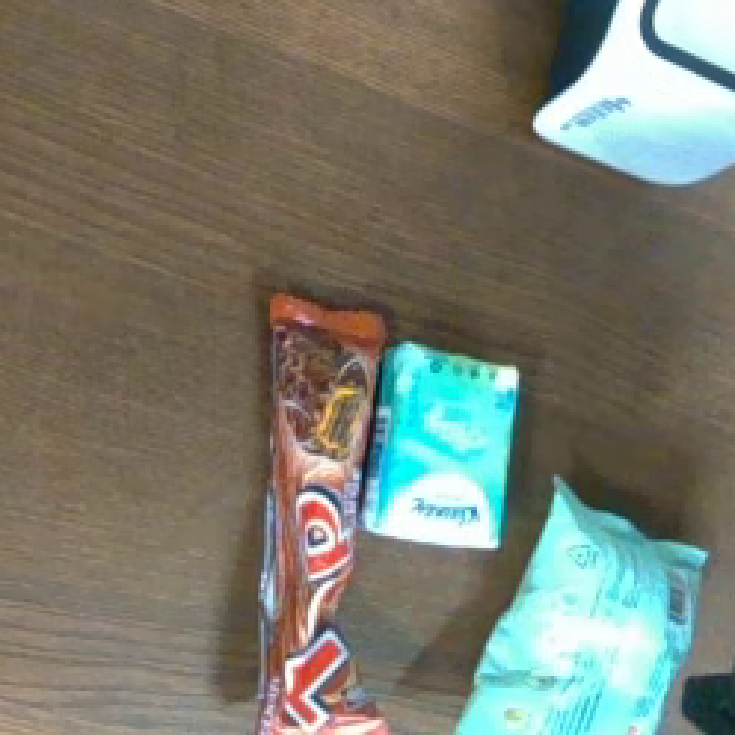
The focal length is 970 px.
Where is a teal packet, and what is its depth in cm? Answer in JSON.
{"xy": [451, 395], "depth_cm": 38.1}
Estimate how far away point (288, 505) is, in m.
0.366
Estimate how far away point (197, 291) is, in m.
0.389
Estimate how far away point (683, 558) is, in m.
0.415
